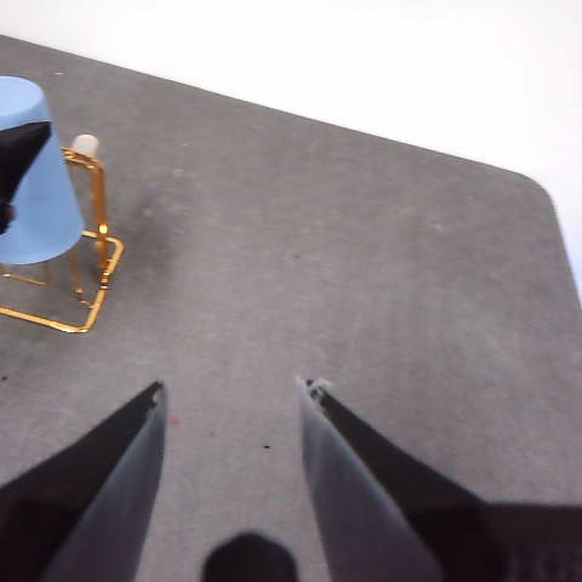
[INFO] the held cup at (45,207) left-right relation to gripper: Left.
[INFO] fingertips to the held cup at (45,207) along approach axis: 27.2 centimetres.
